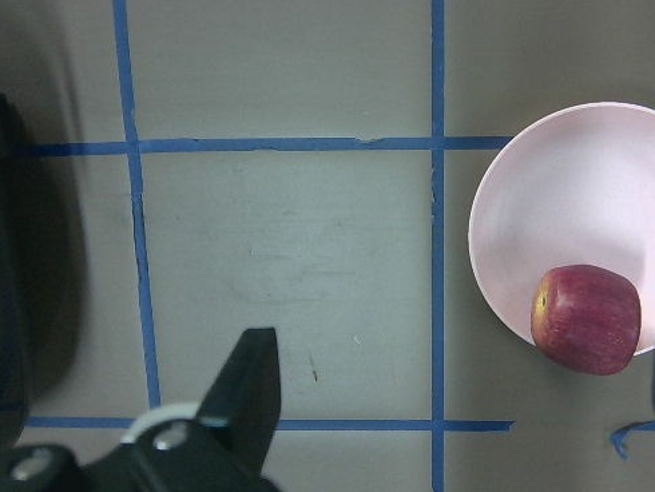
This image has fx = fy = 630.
gripper has to go left to reach the apple?
No.
Robot self-check: advance 70 centimetres in gripper direction; still short of the plate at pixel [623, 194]?
No.
How far into the scene is the apple, counting from the camera? No need to be exact. Say it as you would aloud.
Forty-two centimetres.
The plate left of the gripper?
No.
